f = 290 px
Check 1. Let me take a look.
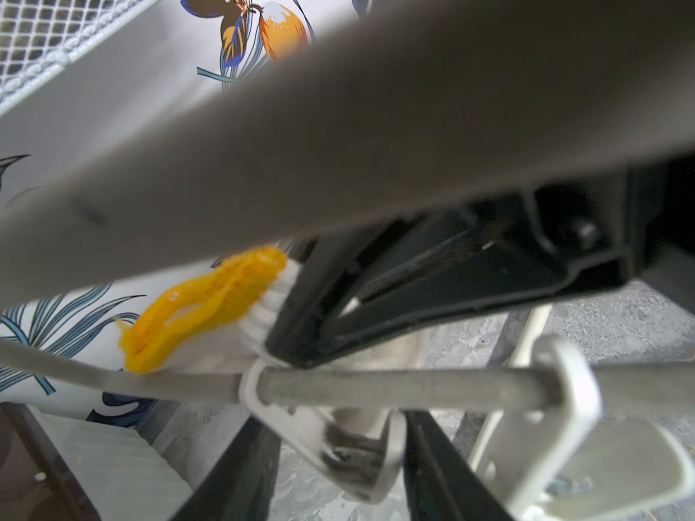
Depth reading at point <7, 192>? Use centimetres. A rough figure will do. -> 22 centimetres from the camera.
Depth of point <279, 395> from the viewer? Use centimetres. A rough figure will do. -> Roughly 8 centimetres.
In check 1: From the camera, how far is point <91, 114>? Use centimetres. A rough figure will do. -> It's roughly 24 centimetres from the lens.
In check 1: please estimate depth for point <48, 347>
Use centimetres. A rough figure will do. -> Close to 28 centimetres.
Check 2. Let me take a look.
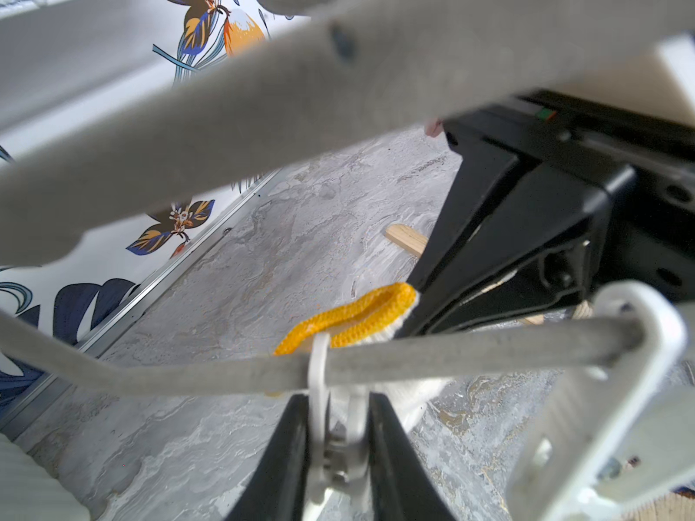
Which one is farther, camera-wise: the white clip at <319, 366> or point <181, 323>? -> Looks like point <181, 323>.
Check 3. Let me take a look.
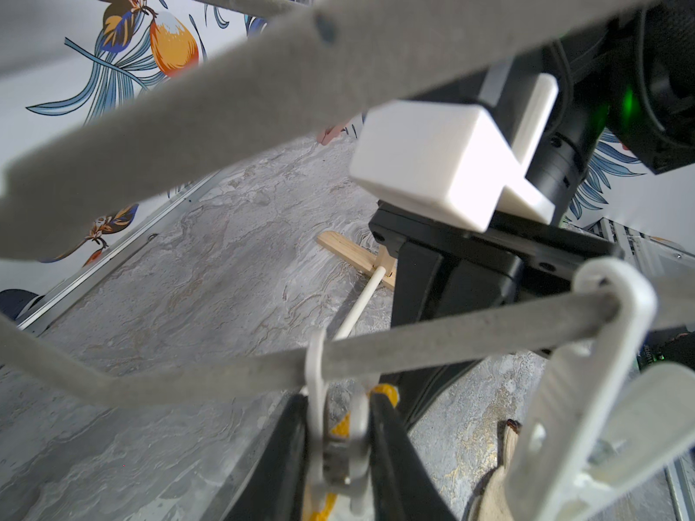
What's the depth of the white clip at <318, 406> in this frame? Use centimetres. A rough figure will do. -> Somewhere near 8 centimetres.
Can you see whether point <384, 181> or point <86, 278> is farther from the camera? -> It would be point <86, 278>.
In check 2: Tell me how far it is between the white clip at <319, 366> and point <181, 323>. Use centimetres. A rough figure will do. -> That's roughly 34 centimetres.
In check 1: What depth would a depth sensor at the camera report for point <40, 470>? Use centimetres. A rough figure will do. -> Looks like 20 centimetres.
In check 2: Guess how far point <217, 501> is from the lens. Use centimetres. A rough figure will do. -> Approximately 27 centimetres.
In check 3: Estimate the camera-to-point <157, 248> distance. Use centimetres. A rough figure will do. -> It's roughly 41 centimetres from the lens.
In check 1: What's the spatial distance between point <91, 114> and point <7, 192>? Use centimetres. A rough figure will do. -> About 9 centimetres, straight-line.
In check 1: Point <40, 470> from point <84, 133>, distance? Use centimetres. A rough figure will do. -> Close to 24 centimetres.
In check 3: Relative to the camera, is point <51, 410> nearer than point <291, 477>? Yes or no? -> no
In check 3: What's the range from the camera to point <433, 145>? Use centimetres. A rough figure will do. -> Looks like 7 centimetres.
